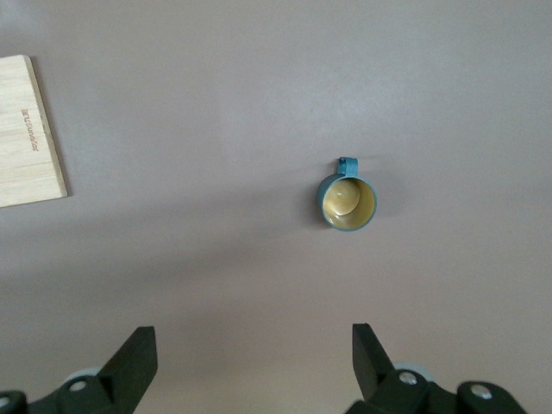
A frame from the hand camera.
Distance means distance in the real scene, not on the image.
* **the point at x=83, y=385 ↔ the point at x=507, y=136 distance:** 26 in
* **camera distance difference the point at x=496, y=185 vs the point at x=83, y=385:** 18 in
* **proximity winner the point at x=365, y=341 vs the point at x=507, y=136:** The point at x=365, y=341
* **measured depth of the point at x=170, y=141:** 23 in
